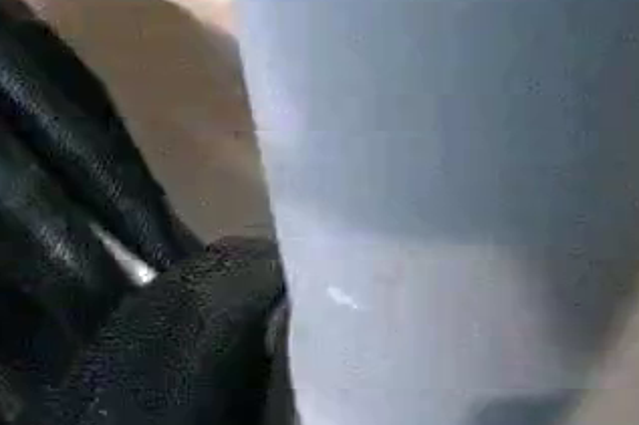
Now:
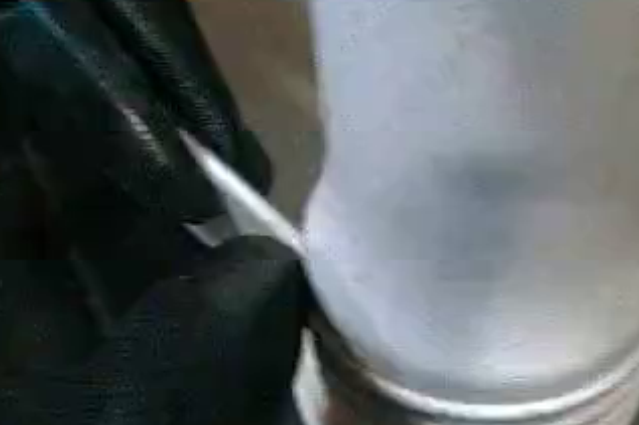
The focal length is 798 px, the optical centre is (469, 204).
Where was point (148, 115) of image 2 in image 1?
[69, 223]
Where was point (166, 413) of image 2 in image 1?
on the gripper
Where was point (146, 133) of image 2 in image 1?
[68, 244]
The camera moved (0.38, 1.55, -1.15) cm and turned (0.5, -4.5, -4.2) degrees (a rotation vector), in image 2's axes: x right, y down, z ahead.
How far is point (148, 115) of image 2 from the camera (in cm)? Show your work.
Match in image 1: (69, 223)
Lens distortion: small
Corrected for the turn = (69, 223) rotated by (-0.5, 4.5, 4.2) degrees = (144, 203)
Disparity in y = 203 - 115 = 88 px
Pixels from centre = 203 - 204 = -1 px
Depth = (focal length · move down - pixels from centre · move ahead) / disparity = (798 · 1.55 - (-1) · (-1.15)) / 88 = (1236.9 - 1.15) / 88 = 1235.75 / 88 = 14.0 cm
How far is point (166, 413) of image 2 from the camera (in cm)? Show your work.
Match in image 1: it moves with the camera, so can't triangulate
Estimated depth ≈ 6.5 cm
